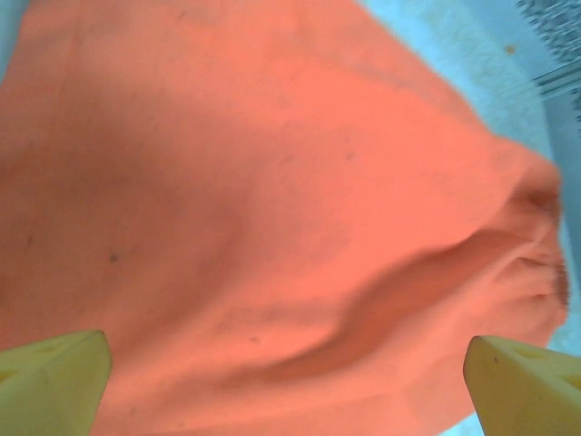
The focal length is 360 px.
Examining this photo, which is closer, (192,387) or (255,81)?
(192,387)

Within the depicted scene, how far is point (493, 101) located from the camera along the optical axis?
19.31 inches

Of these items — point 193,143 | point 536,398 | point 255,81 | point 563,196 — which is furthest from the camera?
point 563,196

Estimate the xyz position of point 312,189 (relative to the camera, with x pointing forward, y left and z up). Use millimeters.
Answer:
(213, -17, 19)

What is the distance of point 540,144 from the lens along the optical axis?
61.0cm

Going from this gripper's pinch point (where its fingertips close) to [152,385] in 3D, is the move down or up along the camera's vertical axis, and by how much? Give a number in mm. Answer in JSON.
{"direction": "down", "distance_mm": 32}

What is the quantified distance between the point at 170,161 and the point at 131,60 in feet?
0.163

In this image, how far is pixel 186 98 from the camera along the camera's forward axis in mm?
179

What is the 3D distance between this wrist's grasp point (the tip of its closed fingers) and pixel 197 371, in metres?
0.080

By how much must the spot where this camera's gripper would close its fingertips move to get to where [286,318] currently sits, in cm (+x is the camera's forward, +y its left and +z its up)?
(9.9, 0.0, -1.8)

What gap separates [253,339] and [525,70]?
793 millimetres

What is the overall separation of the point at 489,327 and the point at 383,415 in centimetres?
14.3

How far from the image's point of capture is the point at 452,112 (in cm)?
27.7

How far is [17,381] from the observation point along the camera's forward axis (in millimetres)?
66

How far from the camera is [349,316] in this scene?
22.0cm

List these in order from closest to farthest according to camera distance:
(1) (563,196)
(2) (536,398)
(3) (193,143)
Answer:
1. (2) (536,398)
2. (3) (193,143)
3. (1) (563,196)

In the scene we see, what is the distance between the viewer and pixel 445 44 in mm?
415

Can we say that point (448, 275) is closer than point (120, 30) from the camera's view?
No

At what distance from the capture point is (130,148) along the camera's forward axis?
15.6 centimetres

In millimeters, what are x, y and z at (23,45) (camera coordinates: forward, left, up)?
(137, 101, 68)

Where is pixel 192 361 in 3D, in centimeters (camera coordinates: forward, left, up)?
(15.6, 4.0, -6.1)

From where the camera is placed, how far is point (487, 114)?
1.519ft

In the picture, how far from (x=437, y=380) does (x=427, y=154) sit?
159mm

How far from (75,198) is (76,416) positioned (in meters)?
0.085

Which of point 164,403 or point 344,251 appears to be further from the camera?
point 344,251

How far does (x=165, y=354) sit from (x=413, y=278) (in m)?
0.170

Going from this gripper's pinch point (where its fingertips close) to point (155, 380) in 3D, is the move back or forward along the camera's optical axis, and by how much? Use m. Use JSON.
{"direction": "forward", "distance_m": 0.051}
